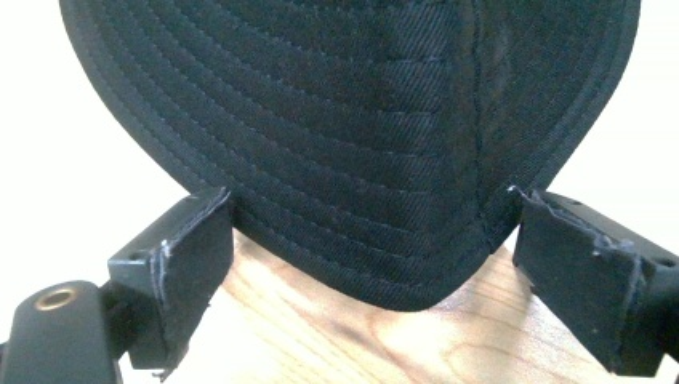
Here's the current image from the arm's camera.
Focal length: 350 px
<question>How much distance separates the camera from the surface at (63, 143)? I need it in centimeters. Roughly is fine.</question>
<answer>Around 14 centimeters.</answer>
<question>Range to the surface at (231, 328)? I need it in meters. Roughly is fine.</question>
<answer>Around 0.11 meters.</answer>
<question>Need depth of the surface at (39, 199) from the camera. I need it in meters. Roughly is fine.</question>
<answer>Around 0.13 meters.</answer>
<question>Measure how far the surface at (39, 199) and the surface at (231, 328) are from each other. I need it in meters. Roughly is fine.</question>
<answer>Around 0.09 meters.</answer>
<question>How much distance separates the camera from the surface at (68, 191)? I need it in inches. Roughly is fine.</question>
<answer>Around 5 inches.</answer>
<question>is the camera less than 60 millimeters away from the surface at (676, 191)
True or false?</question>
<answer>False.</answer>
